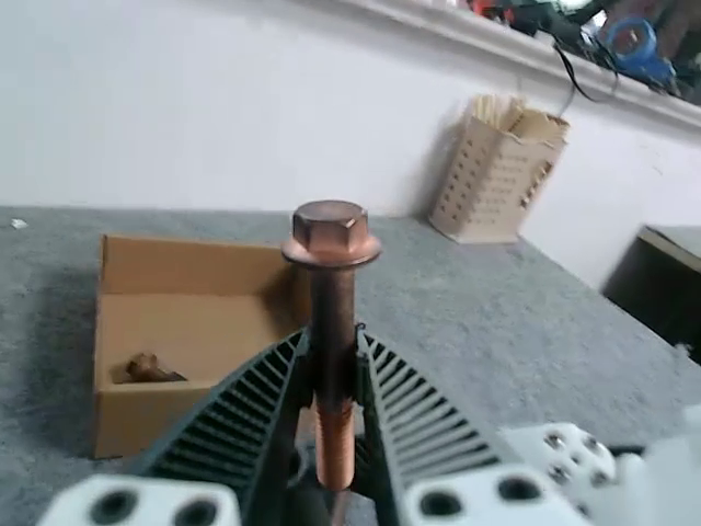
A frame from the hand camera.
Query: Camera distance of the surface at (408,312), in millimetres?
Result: Around 481 millimetres
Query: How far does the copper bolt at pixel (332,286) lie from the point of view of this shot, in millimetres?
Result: Around 104 millimetres
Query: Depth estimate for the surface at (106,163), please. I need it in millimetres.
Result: Around 446 millimetres
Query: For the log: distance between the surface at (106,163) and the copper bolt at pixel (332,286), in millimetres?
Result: Around 414 millimetres
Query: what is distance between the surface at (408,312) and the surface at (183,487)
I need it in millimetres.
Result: Around 413 millimetres
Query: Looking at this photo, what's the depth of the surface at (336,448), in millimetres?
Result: Around 123 millimetres
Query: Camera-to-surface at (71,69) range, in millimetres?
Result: Around 391 millimetres
